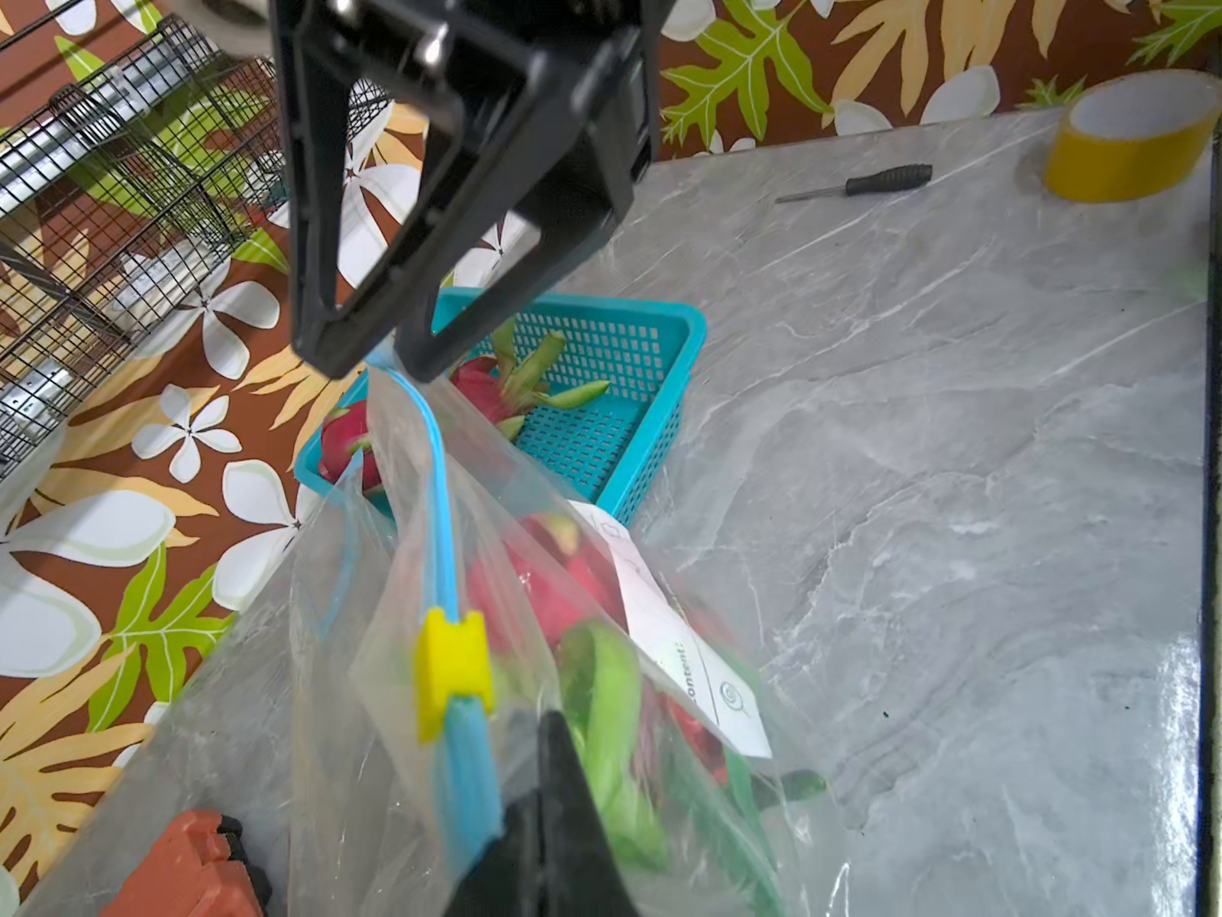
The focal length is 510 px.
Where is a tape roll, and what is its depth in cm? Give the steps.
Position in the image: (1136, 131)
Opposite edges: (1129, 75), (1140, 197)
Span in the image = sqrt((1140 - 1129)^2 + (197 - 75)^2) = 122 px
Real span ≈ 10.2 cm
Depth = focal length * real span / span in the image = 510 * 10.2 / 122 = 42.6 cm
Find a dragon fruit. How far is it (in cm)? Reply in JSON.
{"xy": [509, 393], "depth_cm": 46.6}
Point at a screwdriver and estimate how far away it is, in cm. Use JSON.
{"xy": [906, 176], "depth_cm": 52.4}
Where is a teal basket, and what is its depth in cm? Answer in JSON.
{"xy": [632, 341], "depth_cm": 45.6}
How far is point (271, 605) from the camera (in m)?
0.579
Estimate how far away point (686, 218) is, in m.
0.662
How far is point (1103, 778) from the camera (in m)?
0.254
